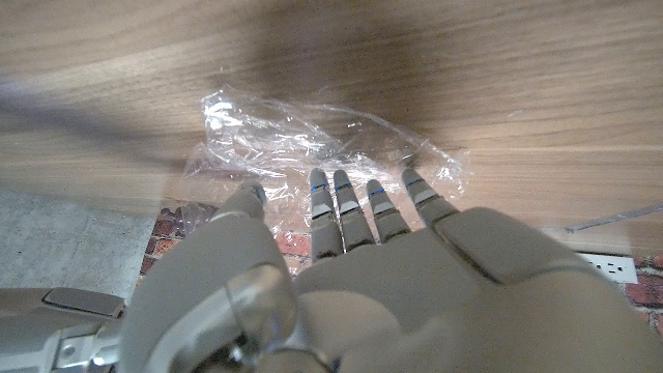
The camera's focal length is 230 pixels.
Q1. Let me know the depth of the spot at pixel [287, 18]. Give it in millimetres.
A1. 84 mm.

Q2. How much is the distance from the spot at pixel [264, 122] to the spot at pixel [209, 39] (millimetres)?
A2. 48 mm.

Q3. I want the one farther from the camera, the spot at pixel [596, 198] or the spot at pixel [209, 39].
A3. The spot at pixel [596, 198].

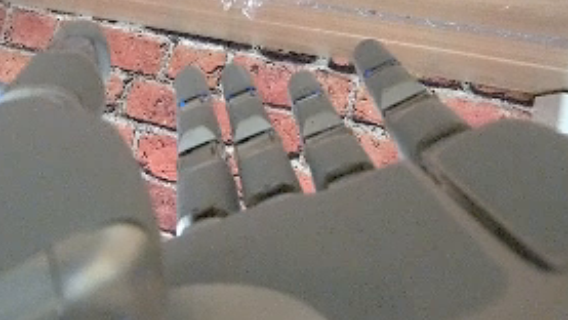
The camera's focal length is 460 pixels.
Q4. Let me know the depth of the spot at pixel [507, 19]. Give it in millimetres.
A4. 359 mm.

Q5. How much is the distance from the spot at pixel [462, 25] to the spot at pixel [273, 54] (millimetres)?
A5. 324 mm.

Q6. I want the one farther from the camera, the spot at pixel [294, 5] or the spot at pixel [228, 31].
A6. The spot at pixel [228, 31].

